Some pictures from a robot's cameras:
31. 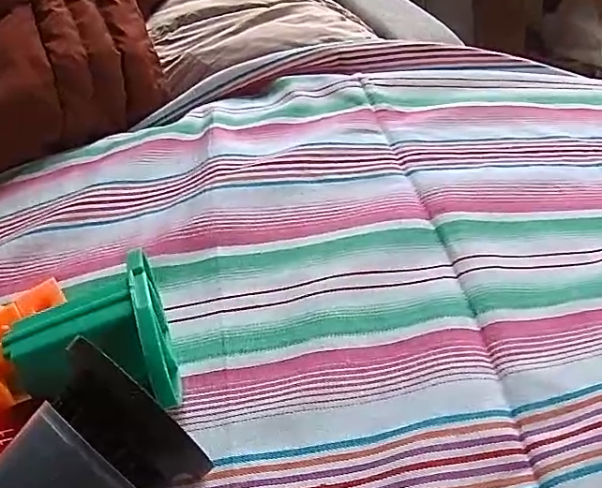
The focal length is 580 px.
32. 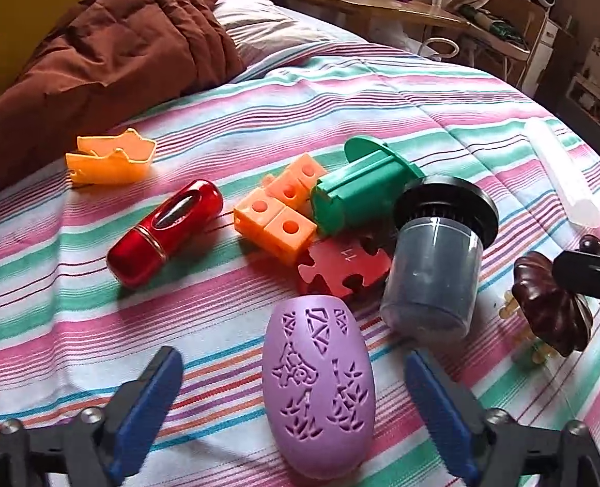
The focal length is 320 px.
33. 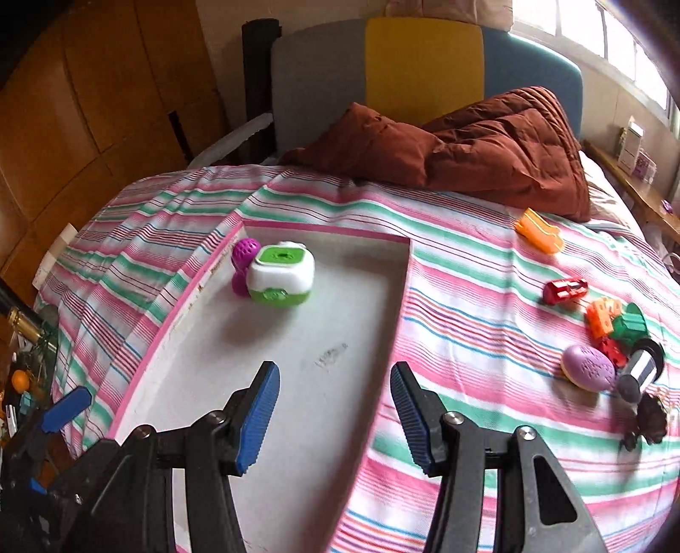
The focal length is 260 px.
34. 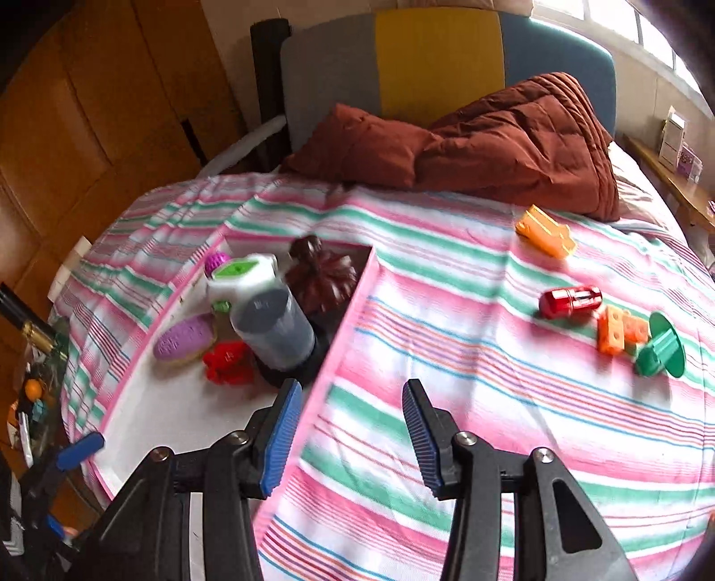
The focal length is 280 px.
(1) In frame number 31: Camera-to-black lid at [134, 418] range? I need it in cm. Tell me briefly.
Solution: 14.1cm.
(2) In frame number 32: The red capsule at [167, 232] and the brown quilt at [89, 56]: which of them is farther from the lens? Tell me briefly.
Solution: It would be the brown quilt.
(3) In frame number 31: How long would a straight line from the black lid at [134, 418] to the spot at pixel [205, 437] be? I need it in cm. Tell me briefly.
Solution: Somewhere around 5.3cm.
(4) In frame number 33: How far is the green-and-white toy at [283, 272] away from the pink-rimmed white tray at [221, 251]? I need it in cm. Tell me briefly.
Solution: 10.9cm or so.
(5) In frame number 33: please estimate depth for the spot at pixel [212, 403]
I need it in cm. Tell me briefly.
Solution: I'd estimate 17.9cm.
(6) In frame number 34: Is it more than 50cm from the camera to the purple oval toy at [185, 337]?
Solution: no
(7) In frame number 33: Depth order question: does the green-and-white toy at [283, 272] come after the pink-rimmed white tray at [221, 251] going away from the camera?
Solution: no
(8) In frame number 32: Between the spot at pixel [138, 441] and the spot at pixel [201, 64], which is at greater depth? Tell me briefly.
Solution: The spot at pixel [201, 64] is further away.
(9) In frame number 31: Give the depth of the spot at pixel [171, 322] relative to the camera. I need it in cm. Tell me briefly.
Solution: It's about 23.2cm away.
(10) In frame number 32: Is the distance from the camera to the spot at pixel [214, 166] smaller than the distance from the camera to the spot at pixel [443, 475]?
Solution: no
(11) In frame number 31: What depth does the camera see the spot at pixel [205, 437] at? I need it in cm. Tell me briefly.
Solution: Close to 18.8cm.
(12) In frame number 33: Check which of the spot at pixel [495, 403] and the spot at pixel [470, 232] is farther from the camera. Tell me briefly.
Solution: The spot at pixel [470, 232] is the farther one.
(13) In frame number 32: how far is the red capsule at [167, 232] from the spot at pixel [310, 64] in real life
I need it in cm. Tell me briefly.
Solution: That's roughly 29.3cm.
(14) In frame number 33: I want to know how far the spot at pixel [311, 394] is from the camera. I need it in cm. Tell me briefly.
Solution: 17.8cm.
